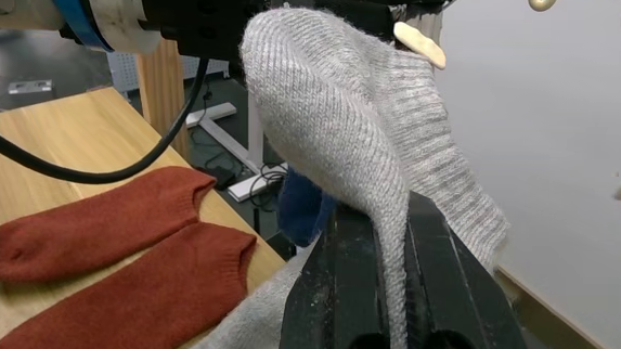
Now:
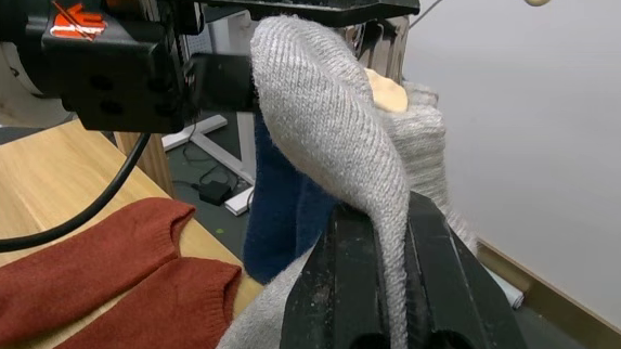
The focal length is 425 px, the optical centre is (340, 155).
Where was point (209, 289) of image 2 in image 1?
[226, 253]
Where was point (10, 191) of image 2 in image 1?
[44, 147]
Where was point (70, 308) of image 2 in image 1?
[97, 257]
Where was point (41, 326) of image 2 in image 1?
[70, 270]
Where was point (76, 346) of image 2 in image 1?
[102, 290]
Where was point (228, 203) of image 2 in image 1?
[231, 189]
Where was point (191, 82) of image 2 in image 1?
hidden
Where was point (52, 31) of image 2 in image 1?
moved
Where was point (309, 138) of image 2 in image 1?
moved
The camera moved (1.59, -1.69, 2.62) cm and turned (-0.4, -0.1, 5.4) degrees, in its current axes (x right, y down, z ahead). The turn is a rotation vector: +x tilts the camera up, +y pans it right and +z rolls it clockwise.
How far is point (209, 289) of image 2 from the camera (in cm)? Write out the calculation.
In image 1: (226, 253)
Lens distortion: small
With the camera's turn undone = (226, 253) rotated by (0.4, 0.1, -5.4) degrees = (237, 260)
Shift in y = 260 - 289 = -29 px
Pixels from centre = 260 - 155 = 105 px
Depth = (focal length · move down - pixels from centre · move ahead) / shift = (425 · (-1.69) - 105 · 2.62) / (-29) = (-718.25 - 275.1) / (-29) = -993.35 / (-29) = 34.3 cm
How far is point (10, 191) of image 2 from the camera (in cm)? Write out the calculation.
In image 1: (44, 147)
Lens distortion: small
With the camera's turn undone = (44, 147) rotated by (0.4, 0.1, -5.4) degrees = (46, 172)
Shift in x = 46 - 10 = 36 px
Pixels from centre = 46 - 340 = -294 px
Depth = (focal length · move right - pixels from centre · move ahead) / shift = (425 · 1.59 - (-294) · 2.62) / 36 = (675.75 - (-770.28)) / 36 = 1446.03 / 36 = 40.2 cm
